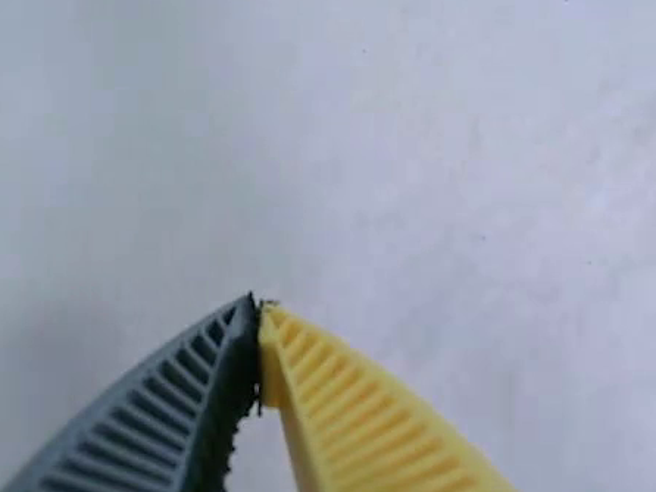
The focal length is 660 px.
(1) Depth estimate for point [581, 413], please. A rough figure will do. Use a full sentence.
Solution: In this image, the depth of point [581, 413] is roughly 7 inches.
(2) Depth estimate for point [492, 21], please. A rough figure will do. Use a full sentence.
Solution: In this image, the depth of point [492, 21] is roughly 9 inches.
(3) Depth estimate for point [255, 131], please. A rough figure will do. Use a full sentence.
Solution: In this image, the depth of point [255, 131] is roughly 8 inches.
